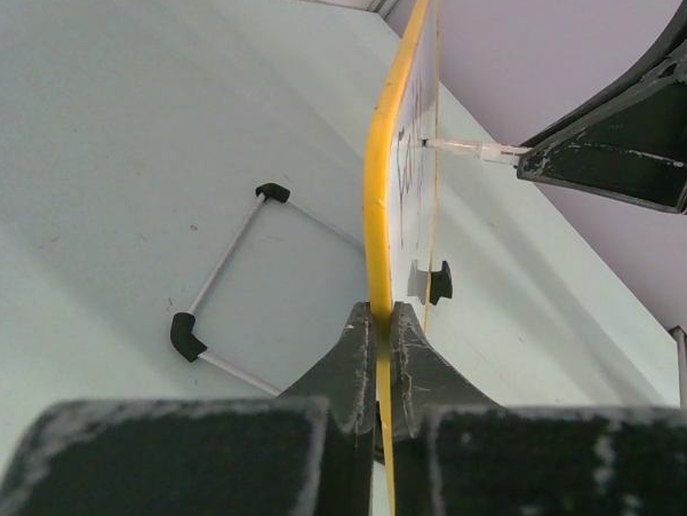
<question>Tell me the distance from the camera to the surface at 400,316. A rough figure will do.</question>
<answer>5 inches</answer>
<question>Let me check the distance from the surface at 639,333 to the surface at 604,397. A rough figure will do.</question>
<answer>9 inches</answer>
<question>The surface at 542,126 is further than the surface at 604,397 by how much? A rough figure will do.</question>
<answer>10 inches</answer>
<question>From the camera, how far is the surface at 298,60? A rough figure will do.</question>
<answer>21 inches</answer>
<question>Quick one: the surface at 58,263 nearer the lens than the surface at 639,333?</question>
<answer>Yep</answer>
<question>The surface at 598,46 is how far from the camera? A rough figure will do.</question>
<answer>26 inches</answer>
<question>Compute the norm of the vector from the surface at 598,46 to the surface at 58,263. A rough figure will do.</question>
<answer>28 inches</answer>
